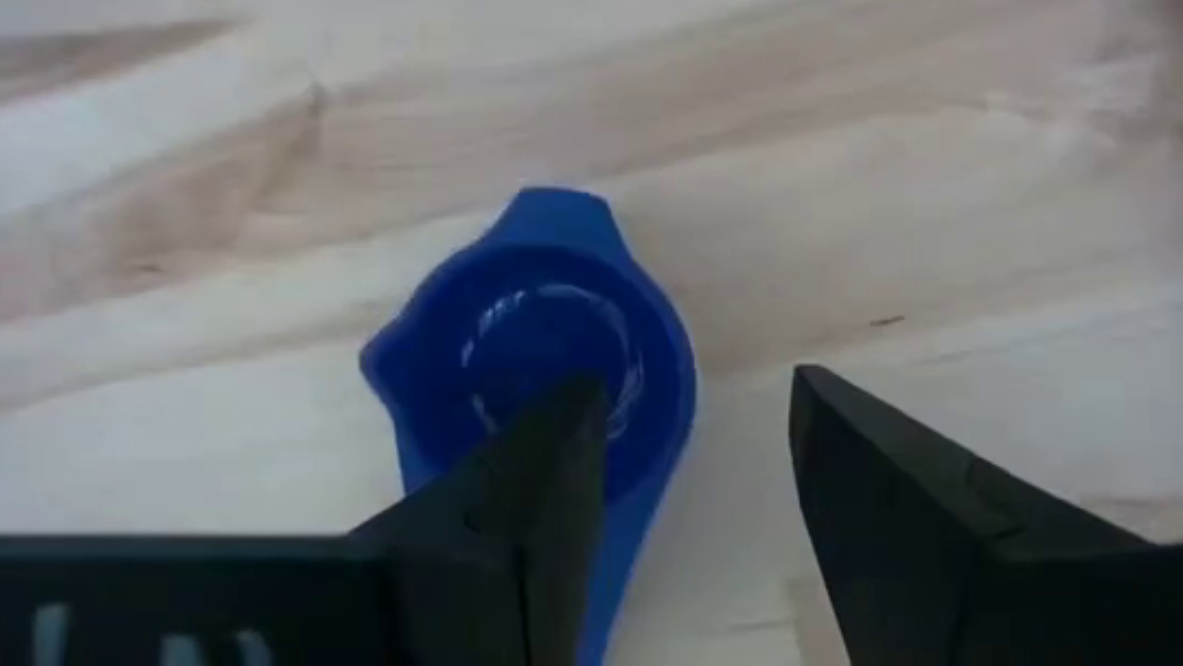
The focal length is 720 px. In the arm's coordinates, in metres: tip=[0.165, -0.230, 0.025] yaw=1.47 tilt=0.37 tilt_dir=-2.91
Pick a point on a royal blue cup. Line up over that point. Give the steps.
Royal blue cup: at (540, 312)
Spot straight below the gripper: (703, 395)
Error right in the picture ≈ -0.028 m
Error up in the picture ≈ 0.013 m
Picture right, in the arm's axes = (cos(yaw), sin(yaw)) = (cos(1.47), sin(1.47)) = (0.101, 0.995)
Picture up, in the arm's axes = (-sin(yaw), cos(yaw)) = (-0.995, 0.101)
Move = error right × picture right + error up × picture up = -0.028 × (0.101, 0.995) + 0.013 × (-0.995, 0.101) = (-0.016, -0.027) m
New position = tip + move = (0.165, -0.230) + (-0.016, -0.027) = (0.149, -0.257) m
Length of the move = √((-0.016)² + (-0.027)²) = 0.031 m
Already lined up (within 0.02 m)? 0.031 ≥ 0.02, so no
